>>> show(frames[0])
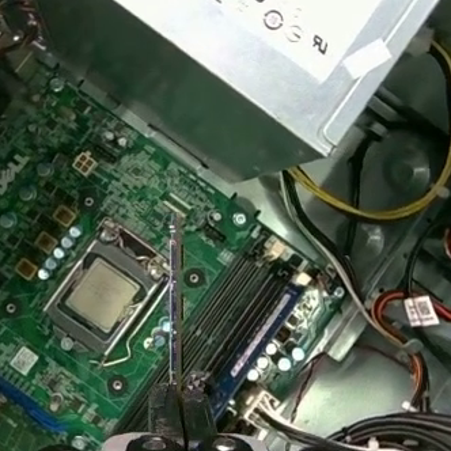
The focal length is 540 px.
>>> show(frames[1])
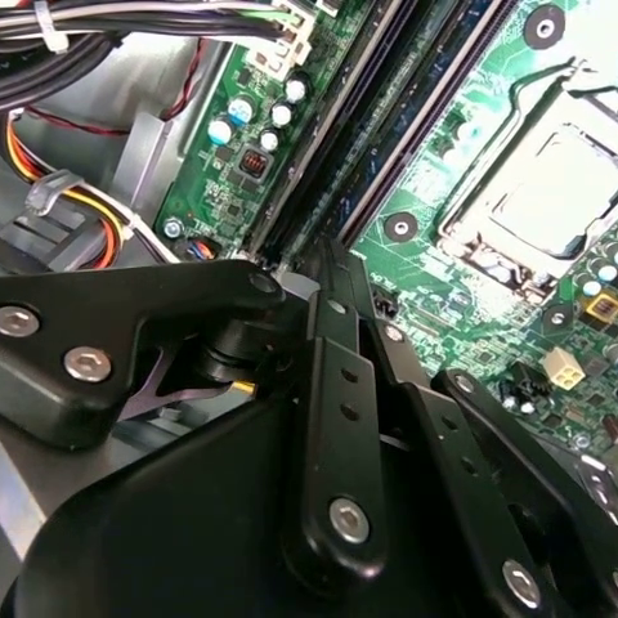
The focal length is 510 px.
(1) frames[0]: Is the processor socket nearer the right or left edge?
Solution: Left
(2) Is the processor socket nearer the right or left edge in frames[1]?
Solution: Right
